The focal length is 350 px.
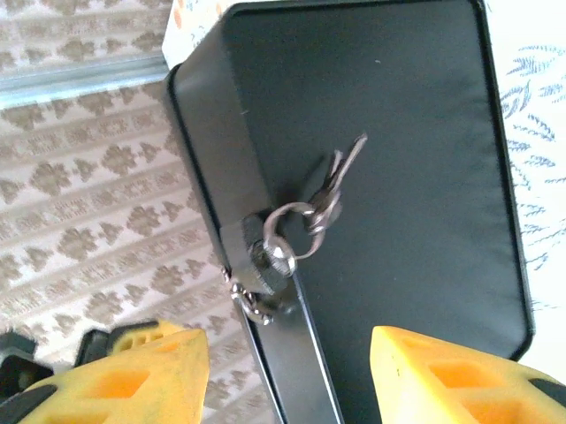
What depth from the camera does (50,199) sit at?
2.252 ft

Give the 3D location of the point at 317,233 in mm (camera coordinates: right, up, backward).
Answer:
(13, -9, -142)

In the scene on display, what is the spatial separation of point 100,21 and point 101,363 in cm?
70.4

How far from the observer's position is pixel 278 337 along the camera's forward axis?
0.170m

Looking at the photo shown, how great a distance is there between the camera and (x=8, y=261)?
646 millimetres

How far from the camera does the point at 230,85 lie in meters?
0.127

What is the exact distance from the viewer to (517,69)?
199mm

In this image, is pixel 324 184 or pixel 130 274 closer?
pixel 324 184

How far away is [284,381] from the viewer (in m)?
0.185

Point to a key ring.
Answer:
[285, 231]

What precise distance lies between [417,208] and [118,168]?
719mm

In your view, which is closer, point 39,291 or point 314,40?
point 314,40

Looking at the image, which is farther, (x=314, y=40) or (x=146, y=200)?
(x=146, y=200)

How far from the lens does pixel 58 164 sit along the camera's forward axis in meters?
0.699

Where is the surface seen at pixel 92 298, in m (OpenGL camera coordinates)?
(-0.394, -0.177, -0.699)

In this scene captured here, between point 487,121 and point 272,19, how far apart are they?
0.150 meters

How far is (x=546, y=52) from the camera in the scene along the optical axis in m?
0.185

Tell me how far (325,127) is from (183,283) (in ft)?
2.317

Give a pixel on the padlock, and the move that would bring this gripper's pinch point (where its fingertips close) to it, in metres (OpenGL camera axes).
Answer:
[263,258], offset (-0.010, 0.018, -0.041)

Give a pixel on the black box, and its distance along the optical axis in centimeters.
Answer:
[398, 132], 17.0 centimeters
